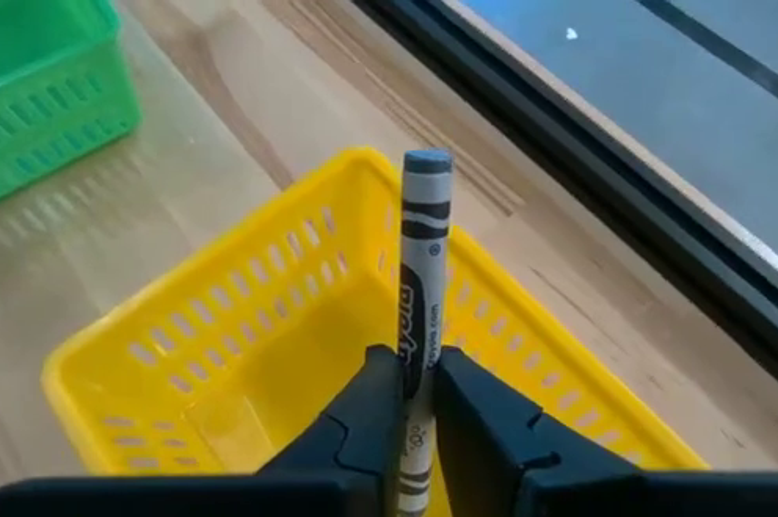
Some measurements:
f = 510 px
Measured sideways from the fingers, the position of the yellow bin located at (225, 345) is six centimetres to the left.
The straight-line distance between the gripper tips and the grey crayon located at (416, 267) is three centimetres.
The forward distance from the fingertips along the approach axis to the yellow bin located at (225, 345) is six centimetres.
